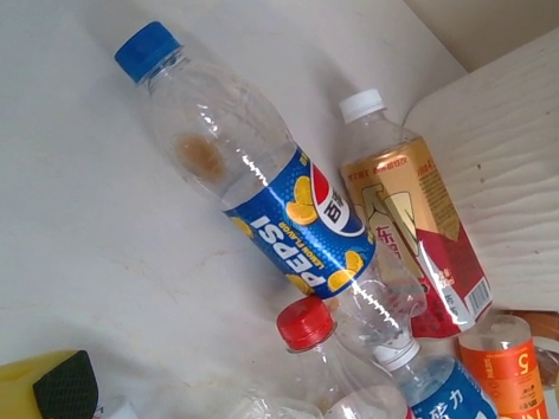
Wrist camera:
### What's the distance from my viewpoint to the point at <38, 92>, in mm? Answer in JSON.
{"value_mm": 234}

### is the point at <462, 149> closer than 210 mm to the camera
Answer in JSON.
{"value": false}

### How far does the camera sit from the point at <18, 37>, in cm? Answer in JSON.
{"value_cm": 23.3}

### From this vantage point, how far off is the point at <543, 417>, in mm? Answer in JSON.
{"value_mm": 357}

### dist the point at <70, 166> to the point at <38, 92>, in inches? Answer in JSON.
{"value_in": 1.5}

